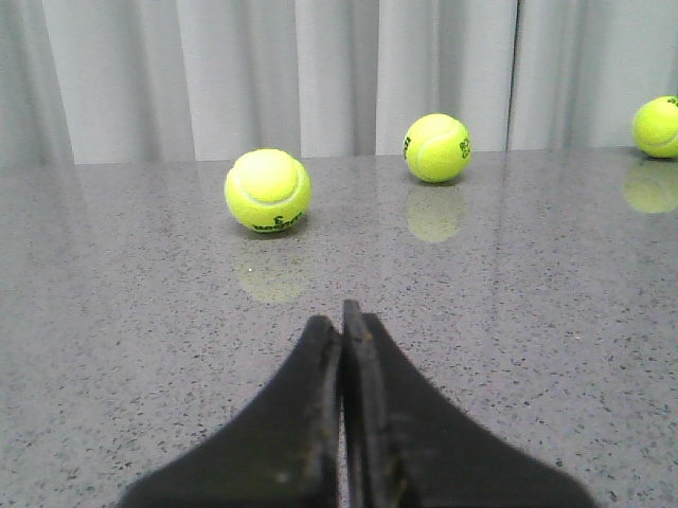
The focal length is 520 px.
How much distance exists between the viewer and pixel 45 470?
20.7 cm

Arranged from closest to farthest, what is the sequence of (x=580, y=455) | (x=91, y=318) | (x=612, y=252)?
(x=580, y=455), (x=91, y=318), (x=612, y=252)

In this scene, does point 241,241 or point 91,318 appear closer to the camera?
point 91,318

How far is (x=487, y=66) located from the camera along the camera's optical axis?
0.625 meters

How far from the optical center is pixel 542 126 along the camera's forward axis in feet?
2.128

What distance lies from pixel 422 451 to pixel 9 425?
237 mm

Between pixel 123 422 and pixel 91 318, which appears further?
pixel 91 318

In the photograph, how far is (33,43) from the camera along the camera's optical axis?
64.4 centimetres

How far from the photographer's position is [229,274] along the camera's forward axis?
365 millimetres

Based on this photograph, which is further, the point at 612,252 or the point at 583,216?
the point at 583,216

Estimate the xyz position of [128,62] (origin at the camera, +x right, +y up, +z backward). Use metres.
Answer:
(-0.262, 0.208, -0.649)

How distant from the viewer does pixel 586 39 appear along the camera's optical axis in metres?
0.635

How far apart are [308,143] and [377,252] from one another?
31.8 cm

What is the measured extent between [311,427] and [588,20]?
0.691m

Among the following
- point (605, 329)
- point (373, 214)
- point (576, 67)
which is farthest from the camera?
point (576, 67)

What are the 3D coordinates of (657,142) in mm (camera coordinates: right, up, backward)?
(343, 95, -567)

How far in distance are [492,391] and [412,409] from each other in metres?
0.176

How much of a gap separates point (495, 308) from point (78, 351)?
23.3 cm

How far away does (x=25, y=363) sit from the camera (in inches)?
10.91

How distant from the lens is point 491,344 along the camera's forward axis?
0.884 ft

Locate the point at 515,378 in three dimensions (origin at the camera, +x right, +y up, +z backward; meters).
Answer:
(0.082, -0.069, -0.243)

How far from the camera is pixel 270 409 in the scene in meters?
0.077

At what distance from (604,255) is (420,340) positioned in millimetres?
167
